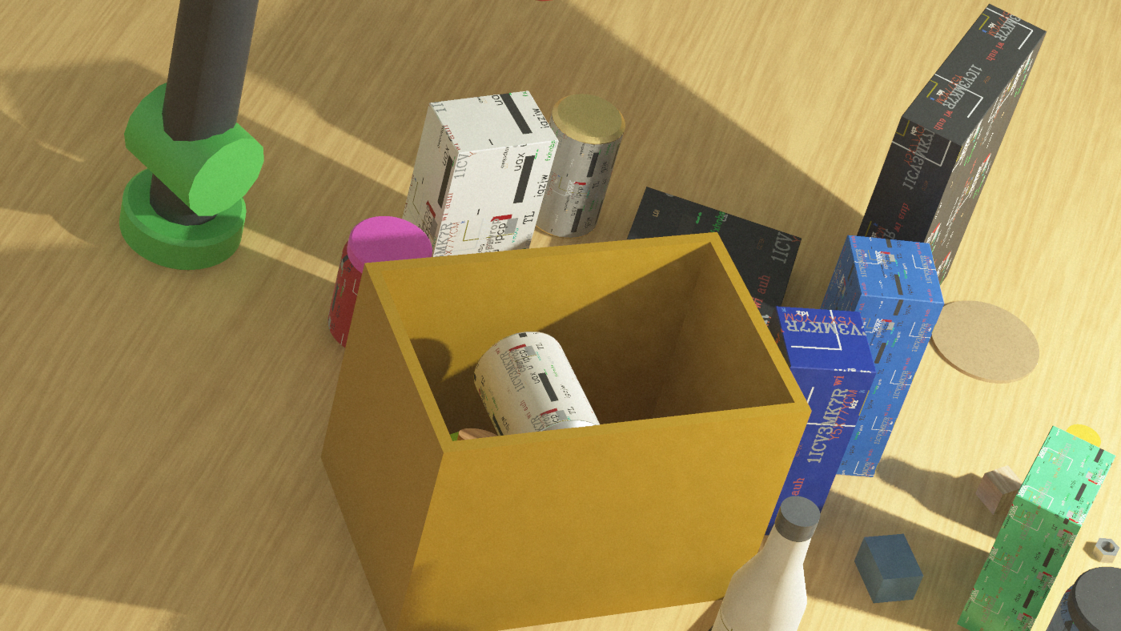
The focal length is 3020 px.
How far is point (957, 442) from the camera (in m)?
2.63
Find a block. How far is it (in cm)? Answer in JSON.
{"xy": [888, 568], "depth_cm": 246.5}
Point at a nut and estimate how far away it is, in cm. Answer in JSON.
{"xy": [1106, 546], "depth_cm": 257.4}
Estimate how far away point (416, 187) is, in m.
2.59
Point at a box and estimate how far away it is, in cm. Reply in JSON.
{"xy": [1037, 534], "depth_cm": 238.4}
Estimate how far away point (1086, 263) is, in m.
2.85
